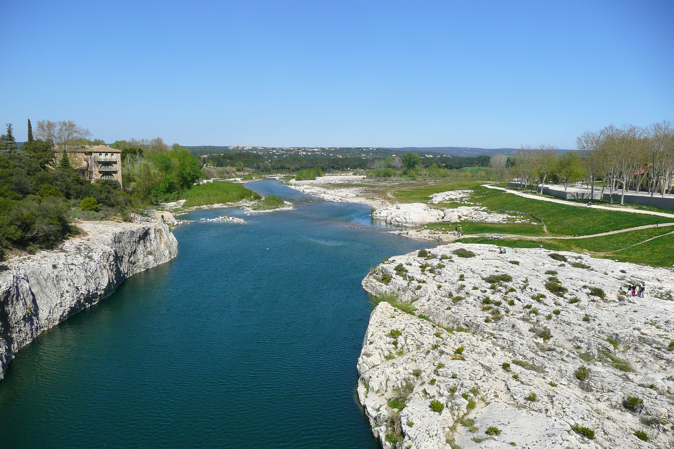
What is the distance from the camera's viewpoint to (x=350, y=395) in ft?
95.9

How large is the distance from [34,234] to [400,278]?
38.0 metres

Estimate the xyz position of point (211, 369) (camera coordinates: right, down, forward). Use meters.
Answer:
(-9.57, 11.05, 32.03)

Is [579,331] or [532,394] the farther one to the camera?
[579,331]

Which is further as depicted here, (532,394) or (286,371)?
(286,371)

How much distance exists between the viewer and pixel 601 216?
245 ft

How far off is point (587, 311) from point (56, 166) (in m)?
86.7

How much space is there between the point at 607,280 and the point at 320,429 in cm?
3201

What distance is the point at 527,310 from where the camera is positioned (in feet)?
119

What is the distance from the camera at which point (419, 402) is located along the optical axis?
84.7 ft

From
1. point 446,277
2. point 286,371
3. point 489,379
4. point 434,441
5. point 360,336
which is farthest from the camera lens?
point 446,277

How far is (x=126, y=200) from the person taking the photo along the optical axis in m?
79.2

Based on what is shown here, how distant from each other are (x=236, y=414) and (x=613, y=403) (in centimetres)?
2281

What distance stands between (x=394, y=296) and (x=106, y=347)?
2777 cm

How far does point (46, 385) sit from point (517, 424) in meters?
31.1

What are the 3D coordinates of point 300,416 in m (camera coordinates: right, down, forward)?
(-2.32, 12.21, 26.84)

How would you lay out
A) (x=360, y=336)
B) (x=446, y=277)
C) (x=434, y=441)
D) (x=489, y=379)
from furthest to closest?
(x=446, y=277), (x=360, y=336), (x=489, y=379), (x=434, y=441)

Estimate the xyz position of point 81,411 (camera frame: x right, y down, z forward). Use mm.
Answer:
(-16369, 12027, 27031)

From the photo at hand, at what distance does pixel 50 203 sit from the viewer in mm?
48625

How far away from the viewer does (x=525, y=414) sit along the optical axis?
2336cm

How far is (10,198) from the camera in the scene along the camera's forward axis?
163 ft

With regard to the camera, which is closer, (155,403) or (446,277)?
(155,403)

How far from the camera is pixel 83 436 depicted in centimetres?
2484
